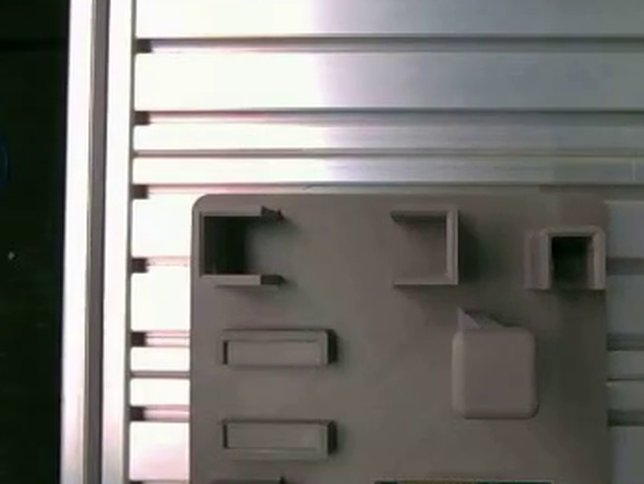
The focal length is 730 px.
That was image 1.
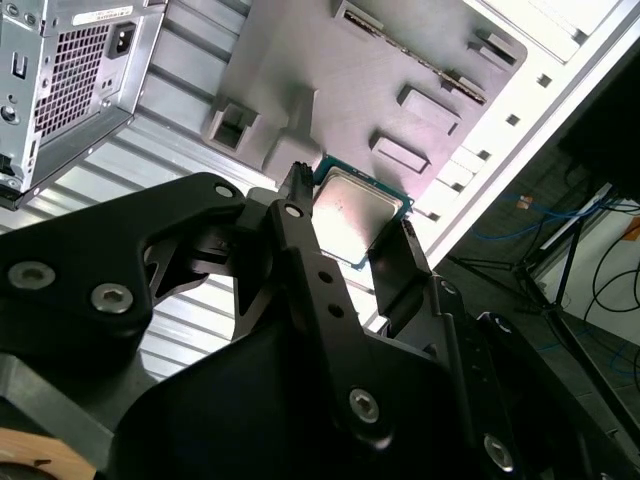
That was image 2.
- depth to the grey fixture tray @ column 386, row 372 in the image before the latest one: 379 mm
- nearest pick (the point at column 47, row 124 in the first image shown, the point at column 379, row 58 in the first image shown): the point at column 379, row 58 in the first image shown
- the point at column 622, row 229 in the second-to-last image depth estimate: 370 mm
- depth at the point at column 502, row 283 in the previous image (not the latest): 373 mm
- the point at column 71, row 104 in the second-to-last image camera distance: 410 mm
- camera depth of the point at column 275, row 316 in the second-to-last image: 390 mm
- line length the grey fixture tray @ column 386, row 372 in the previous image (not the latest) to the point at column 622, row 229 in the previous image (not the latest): 146 mm
